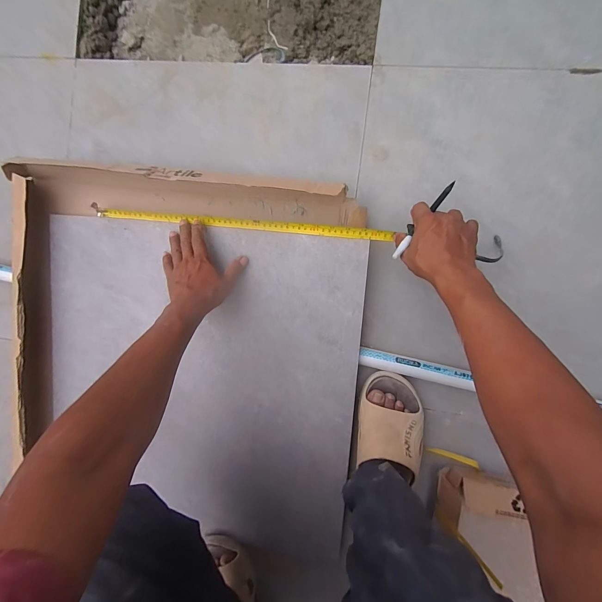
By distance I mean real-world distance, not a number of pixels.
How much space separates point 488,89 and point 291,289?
467 millimetres

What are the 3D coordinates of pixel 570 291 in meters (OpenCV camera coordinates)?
(0.452, -0.016, 0.498)

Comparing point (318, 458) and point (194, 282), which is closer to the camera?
point (194, 282)

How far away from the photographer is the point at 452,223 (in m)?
0.378

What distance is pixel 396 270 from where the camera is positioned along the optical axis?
1.719 ft

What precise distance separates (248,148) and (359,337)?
0.408 metres

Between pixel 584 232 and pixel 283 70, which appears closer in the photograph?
pixel 584 232

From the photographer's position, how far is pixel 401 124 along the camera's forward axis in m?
0.517

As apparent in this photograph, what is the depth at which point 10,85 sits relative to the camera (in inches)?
24.35

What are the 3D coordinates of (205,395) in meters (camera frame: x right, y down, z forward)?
(-0.177, 0.176, 0.551)

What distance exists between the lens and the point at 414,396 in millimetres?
500

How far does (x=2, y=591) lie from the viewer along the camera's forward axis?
175 millimetres

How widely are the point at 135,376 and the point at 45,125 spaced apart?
62.5cm

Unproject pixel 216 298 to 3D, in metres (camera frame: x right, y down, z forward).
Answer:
(-0.131, -0.004, 0.457)

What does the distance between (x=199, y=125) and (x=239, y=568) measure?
32.52 inches

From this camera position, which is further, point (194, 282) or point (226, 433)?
point (226, 433)

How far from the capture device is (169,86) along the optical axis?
0.572m

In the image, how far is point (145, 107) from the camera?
585 mm

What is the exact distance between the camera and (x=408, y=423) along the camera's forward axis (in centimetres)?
48.4

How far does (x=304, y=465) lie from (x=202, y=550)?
220mm

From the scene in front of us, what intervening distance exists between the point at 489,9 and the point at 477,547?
88.7 centimetres
